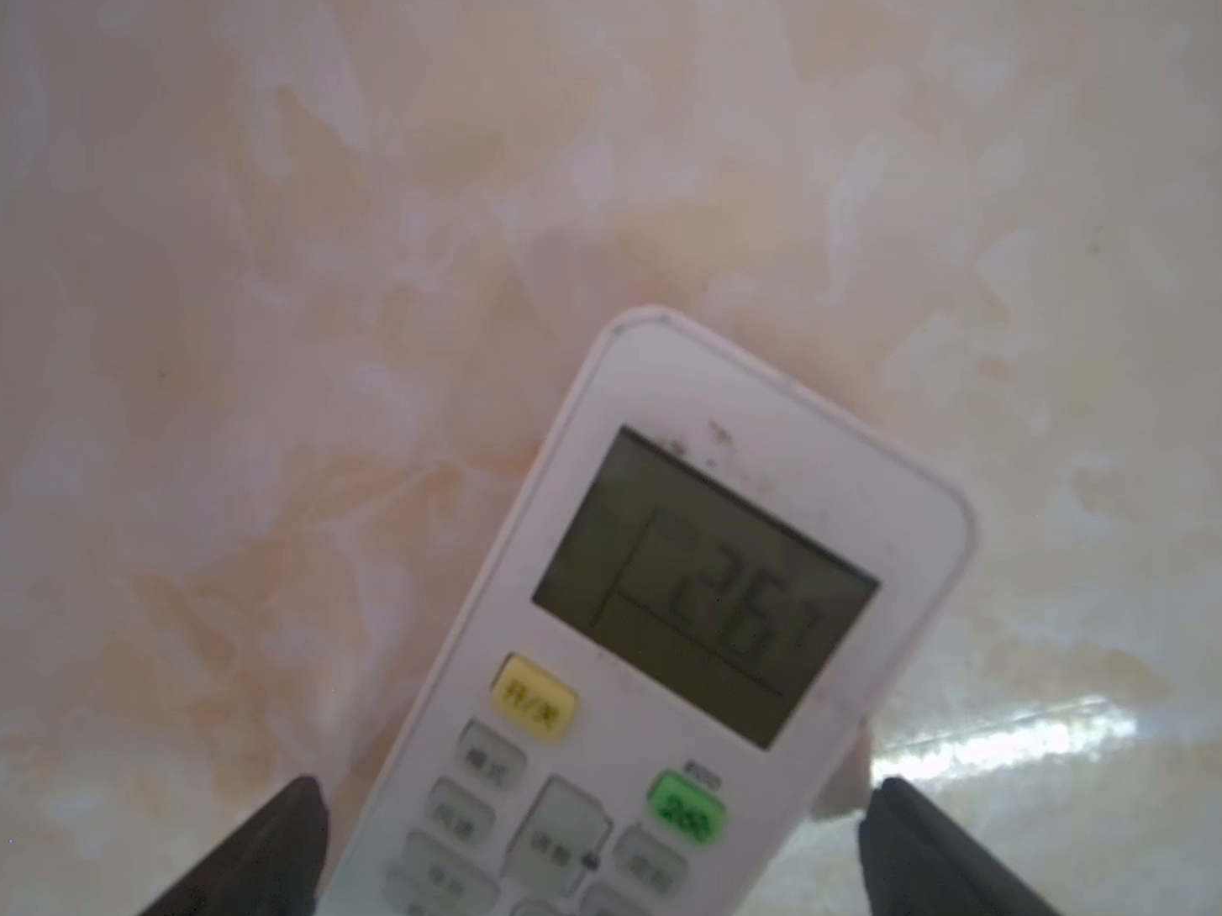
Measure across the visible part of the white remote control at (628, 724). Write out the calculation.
True size ≈ 5.6 cm
Opposite edges: (451, 632), (801, 814)
Apparent size = √((801 - 451)² + (814 - 632)²) = 394 px
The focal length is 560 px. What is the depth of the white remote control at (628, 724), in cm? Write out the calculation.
Distance = focal length · true size / apparent size = 560 · 5.6 / 394 = 8.0 cm
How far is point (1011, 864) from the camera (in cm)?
10.0
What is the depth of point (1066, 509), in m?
0.09
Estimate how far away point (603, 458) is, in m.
0.07
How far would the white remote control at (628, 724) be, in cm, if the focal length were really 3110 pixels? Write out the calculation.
Distance = focal length · true size / apparent size = 3110 · 5.6 / 394 = 44.2 cm
